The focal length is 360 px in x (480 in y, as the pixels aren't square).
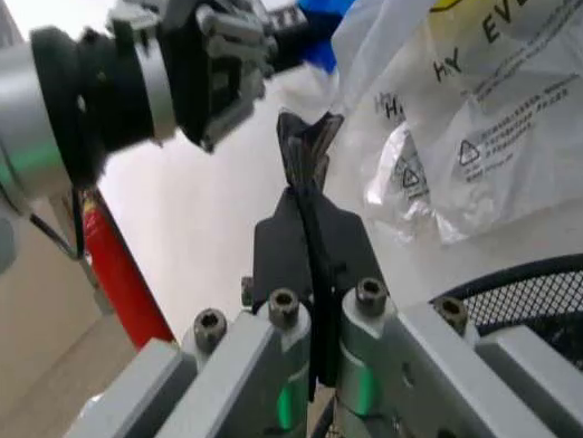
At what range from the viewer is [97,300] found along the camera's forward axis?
6.191 feet

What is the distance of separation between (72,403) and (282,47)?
5.029 ft

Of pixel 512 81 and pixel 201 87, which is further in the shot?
pixel 512 81

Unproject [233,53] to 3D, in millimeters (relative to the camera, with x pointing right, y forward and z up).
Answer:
(-33, 204, 72)

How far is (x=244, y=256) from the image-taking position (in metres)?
0.67

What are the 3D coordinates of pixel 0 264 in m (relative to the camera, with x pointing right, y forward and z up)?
(-0.140, 0.162, -0.016)

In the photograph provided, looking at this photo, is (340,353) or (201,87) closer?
(340,353)

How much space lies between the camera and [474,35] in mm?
335

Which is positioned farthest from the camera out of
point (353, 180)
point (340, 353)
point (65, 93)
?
point (353, 180)

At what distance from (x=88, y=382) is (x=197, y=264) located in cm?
102.2

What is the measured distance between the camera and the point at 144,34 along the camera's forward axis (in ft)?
0.61

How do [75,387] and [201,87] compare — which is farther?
[75,387]

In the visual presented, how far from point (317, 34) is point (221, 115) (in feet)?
0.26

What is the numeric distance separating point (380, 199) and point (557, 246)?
20.0cm

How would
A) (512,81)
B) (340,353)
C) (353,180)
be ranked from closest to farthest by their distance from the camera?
(340,353), (512,81), (353,180)

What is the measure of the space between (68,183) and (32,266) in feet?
6.23

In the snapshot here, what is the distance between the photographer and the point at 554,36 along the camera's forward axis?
313mm

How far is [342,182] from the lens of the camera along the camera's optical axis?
1.727 ft

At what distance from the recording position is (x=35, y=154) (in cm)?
16.7

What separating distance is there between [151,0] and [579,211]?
1.462 feet

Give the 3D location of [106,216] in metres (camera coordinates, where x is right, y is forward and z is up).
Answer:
(-0.449, 0.846, 0.005)

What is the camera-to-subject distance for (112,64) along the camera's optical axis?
7.17 inches

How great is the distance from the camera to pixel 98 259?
0.86 meters
